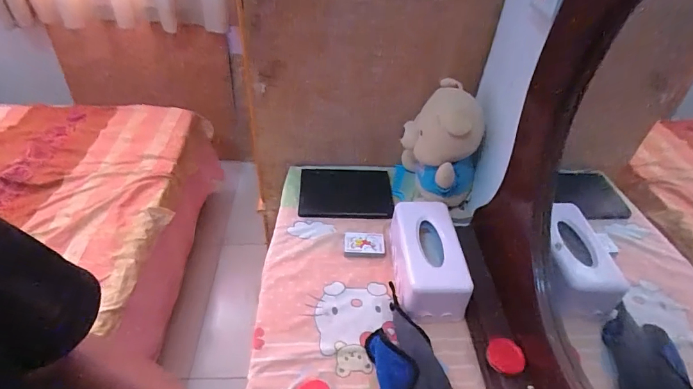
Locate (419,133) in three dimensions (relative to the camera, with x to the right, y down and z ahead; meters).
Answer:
(0.161, -0.134, 0.882)

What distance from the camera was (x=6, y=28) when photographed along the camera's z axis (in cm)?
163.3

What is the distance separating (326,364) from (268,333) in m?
0.125

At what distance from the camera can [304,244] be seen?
91.1 cm

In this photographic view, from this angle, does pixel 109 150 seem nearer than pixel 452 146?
No

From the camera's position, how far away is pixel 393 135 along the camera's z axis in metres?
1.150

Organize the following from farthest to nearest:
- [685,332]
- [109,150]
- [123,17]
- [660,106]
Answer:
[123,17], [109,150], [660,106], [685,332]

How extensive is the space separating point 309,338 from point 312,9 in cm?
67.4

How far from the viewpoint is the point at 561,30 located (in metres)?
0.608

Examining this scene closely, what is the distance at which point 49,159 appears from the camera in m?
1.371

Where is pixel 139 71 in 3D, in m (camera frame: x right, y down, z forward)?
(-0.927, -0.549, 1.801)

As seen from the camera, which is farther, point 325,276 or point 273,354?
point 325,276

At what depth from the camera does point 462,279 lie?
2.410 feet

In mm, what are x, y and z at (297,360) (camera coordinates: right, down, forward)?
(-87, 294, 713)

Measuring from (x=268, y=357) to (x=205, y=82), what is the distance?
1481mm

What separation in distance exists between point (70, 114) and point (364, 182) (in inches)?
49.53

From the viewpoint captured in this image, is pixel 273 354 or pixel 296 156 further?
pixel 296 156

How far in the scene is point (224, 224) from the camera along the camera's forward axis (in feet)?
6.188

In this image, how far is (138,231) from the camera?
4.019ft

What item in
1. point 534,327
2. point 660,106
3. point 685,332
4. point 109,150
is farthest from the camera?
point 109,150

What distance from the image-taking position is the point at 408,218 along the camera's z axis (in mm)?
870

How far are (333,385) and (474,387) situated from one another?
24.6cm

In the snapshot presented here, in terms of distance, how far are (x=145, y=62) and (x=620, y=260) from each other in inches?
74.43
